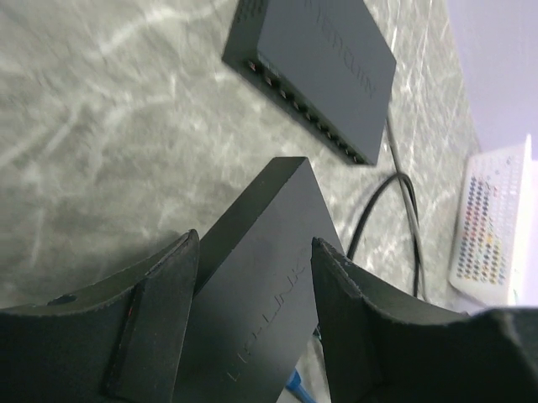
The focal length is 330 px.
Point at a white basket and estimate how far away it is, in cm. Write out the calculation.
Position in the image: (488, 266)
Edge pixels: (483, 302), (505, 149)
Size in the image = sqrt((505 - 483)^2 + (302 - 149)^2) = 155 px
Actual size: about 29.9 cm
Distance = focal length * actual size / size in the image = 330 * 29.9 / 155 = 63.7 cm
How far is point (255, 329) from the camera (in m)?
0.172
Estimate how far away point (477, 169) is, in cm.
67.0
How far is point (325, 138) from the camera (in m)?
0.238
